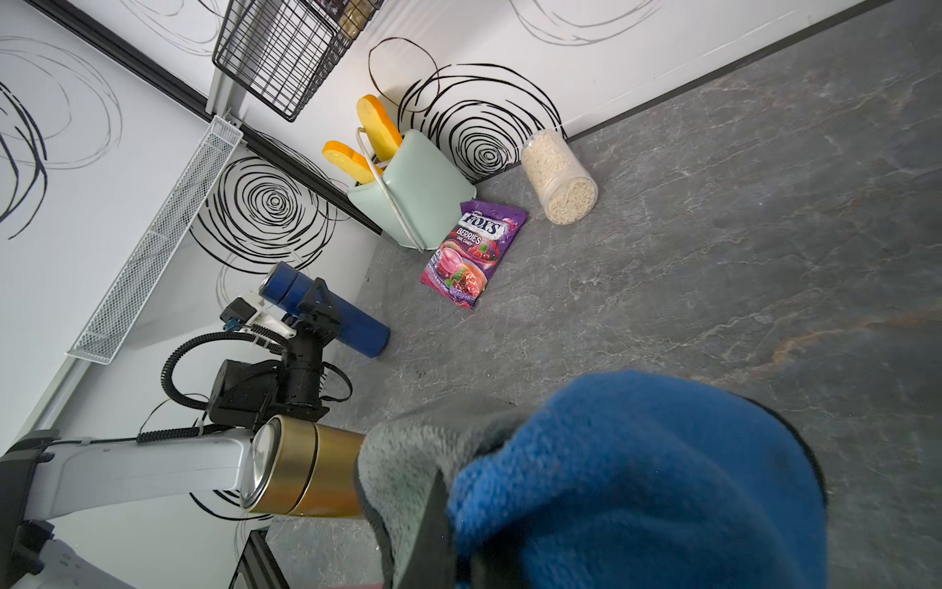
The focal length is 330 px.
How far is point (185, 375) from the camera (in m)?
0.650
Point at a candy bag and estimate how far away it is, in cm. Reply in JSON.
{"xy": [466, 258], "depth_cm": 49.9}
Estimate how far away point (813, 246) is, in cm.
24.9
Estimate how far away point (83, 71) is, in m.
0.585
